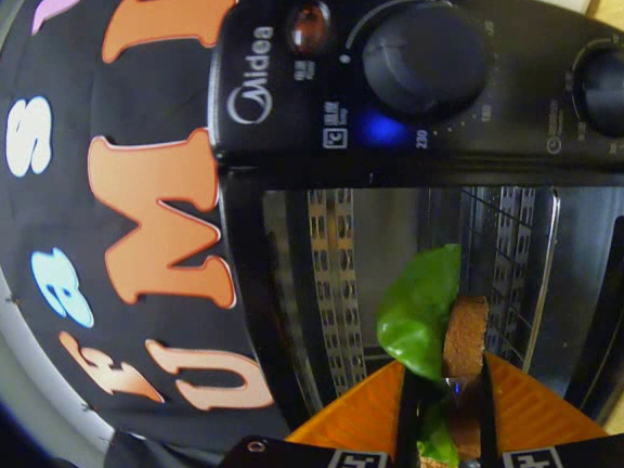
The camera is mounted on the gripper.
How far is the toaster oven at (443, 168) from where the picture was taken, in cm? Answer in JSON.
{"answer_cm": 10.4}
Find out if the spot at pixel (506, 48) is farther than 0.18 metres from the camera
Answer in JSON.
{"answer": false}
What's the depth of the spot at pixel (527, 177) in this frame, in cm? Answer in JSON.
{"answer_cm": 10.6}
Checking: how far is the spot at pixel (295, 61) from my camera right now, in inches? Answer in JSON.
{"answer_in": 3.7}
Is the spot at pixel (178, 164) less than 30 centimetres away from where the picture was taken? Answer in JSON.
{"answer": false}
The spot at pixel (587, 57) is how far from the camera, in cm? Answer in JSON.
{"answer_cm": 8.2}
